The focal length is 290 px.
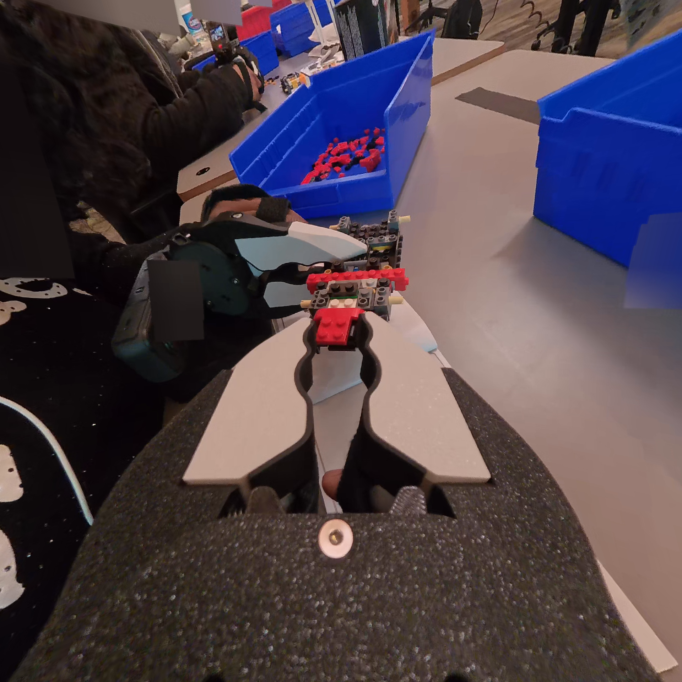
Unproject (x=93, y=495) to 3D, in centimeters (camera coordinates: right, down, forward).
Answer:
(-14.7, 9.2, 17.0)

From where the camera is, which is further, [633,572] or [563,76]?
[563,76]

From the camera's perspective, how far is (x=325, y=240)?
19.6 centimetres

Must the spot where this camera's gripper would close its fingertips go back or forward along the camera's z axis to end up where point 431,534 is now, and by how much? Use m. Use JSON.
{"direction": "back", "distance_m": 0.094}

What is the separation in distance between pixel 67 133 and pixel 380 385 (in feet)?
1.139

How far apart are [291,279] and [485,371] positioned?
165 millimetres

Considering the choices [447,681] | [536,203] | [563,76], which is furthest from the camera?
[563,76]

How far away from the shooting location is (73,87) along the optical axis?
494 millimetres

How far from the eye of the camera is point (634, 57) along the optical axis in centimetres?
22.6

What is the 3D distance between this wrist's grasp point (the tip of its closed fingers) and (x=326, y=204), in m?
0.282

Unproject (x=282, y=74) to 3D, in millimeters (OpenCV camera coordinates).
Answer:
(-217, -989, 1060)

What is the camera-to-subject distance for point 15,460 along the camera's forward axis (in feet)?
0.480

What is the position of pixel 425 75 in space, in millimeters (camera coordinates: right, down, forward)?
(120, -376, 405)

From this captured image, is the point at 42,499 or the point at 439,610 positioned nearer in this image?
the point at 439,610

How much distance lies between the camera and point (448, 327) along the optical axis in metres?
0.249

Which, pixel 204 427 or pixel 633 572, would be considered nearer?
pixel 204 427

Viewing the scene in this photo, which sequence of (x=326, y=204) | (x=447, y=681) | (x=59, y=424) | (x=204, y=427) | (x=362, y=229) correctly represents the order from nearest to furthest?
(x=447, y=681) < (x=204, y=427) < (x=59, y=424) < (x=362, y=229) < (x=326, y=204)

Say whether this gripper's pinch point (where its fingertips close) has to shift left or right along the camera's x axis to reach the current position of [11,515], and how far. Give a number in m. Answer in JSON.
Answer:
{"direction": "left", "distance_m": 0.157}

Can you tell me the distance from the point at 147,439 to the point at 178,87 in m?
0.920

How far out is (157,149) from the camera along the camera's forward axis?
67.4 centimetres

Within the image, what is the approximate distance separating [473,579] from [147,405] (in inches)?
11.30

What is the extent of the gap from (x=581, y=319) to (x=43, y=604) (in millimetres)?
368

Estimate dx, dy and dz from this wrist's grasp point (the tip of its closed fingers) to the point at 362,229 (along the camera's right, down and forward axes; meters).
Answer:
(0.018, -0.079, 0.084)

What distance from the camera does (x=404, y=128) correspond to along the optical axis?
346 mm

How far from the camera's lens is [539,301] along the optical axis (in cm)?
24.0

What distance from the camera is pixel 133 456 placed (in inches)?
8.39

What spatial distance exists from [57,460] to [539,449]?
284 mm
